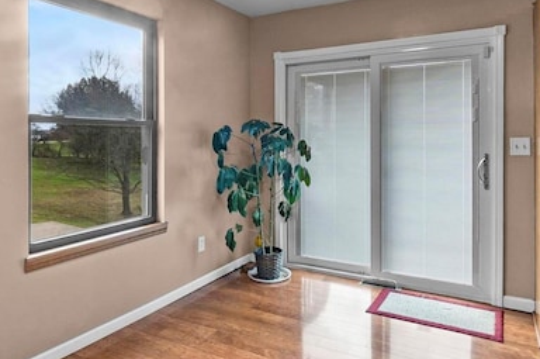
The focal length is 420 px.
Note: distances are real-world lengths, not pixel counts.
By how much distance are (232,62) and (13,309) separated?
2.57m

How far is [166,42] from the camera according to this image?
3082mm

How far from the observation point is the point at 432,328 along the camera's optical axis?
9.24 ft

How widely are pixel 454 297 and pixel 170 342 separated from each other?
216cm

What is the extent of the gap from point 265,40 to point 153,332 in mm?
2735

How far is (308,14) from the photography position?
374 centimetres

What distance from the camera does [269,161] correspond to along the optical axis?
358 cm

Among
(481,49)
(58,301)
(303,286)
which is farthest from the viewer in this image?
(303,286)

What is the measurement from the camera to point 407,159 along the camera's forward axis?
3446 mm

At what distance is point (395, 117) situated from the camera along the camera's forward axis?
3457 mm

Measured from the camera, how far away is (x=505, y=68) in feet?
9.71

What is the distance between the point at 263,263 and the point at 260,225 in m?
0.35

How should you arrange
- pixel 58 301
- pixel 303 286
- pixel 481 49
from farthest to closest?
pixel 303 286
pixel 481 49
pixel 58 301

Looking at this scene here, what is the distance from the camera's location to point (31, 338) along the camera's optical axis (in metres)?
2.38

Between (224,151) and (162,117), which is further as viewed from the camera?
(224,151)

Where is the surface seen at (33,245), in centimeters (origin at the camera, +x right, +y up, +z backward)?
(-133, -36, -242)

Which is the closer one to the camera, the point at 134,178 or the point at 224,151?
the point at 134,178

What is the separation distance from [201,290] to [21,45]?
2.23 meters

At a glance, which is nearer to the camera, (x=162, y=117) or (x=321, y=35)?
(x=162, y=117)

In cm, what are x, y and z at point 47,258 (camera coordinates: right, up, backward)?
(-123, -42, -239)

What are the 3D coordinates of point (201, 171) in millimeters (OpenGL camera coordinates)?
(-574, 84, -3553)

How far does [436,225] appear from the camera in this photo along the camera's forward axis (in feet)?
11.1

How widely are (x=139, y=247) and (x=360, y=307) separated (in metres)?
1.66
